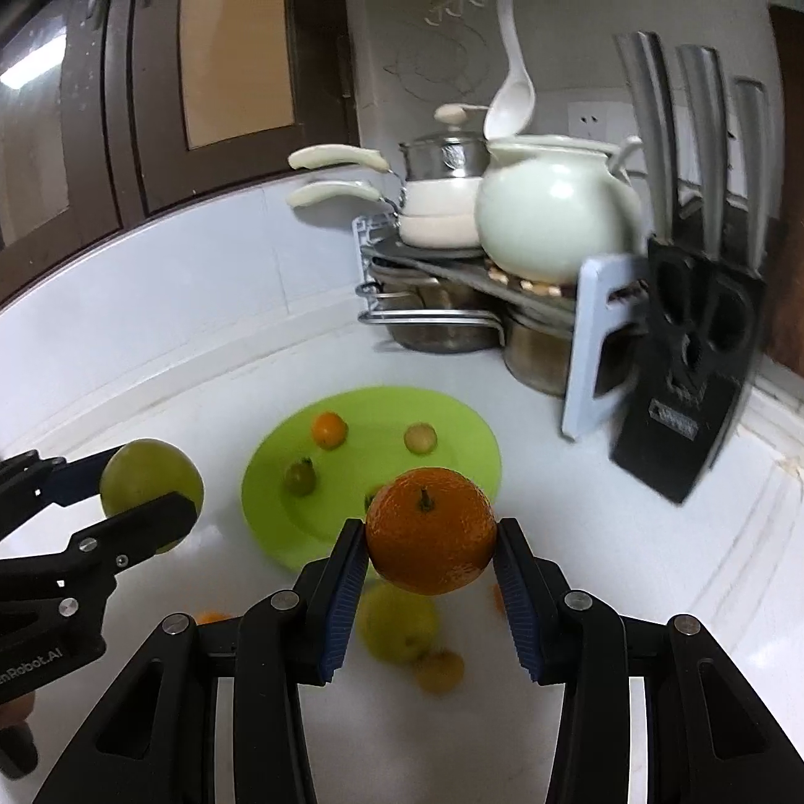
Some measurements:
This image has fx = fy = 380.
What's the 3D distance the black knife block at 701,347 to the green plate at 295,531? Answer: 31.4 centimeters
Measure the small orange fruit at 430,523 to the yellow fruit at 440,671, straight line. Answer: 12.8 centimeters
How far off is the black knife block from whoever took this picture? Answer: 19.8 centimeters
Can you tell how far the small orange fruit at 430,523 is from the camera? Answer: 10.1 centimeters
How wide must the gripper open to fit around the small orange fruit at 430,523? Answer: 3.8 centimeters
Which has the lower depth value, the yellow fruit at 440,671 or the green plate? Answer: the yellow fruit
